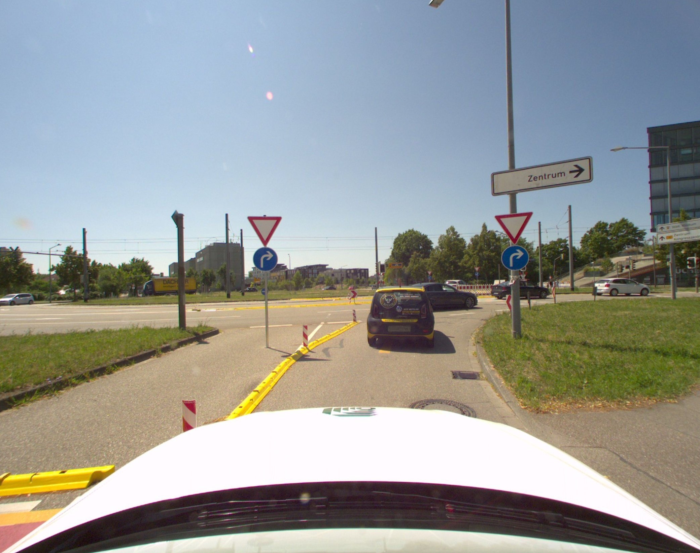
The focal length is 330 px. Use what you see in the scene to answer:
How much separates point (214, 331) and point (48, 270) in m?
71.1

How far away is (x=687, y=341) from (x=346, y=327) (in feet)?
27.6

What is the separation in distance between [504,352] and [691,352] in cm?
349

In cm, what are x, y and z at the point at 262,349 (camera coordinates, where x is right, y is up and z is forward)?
(-214, -175, 788)

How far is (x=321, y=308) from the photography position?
1882 cm

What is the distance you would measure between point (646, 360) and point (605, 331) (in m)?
3.23

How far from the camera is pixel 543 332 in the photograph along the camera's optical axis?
26.8ft

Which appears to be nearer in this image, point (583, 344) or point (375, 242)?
point (583, 344)

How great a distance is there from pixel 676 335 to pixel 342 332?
8357 mm

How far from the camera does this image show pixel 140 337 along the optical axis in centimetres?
863

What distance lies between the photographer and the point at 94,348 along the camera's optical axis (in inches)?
275

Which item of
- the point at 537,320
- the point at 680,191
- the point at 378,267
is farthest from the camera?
the point at 680,191

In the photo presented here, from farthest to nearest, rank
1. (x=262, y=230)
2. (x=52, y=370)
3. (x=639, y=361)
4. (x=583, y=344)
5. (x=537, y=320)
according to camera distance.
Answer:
(x=537, y=320) > (x=262, y=230) > (x=583, y=344) > (x=639, y=361) > (x=52, y=370)

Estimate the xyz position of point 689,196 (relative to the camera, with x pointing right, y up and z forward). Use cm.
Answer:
(6134, 1428, 6060)

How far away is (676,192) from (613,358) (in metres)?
79.9

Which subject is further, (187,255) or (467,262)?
(467,262)

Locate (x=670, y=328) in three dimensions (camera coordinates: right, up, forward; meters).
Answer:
(8.51, -1.36, 8.82)

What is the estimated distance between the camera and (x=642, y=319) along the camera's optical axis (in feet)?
35.9

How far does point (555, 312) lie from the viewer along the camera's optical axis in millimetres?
13312

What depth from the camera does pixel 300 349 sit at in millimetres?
7814

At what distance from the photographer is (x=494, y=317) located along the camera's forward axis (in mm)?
11900

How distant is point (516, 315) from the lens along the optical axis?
12.3 m

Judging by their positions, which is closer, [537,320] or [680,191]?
[537,320]
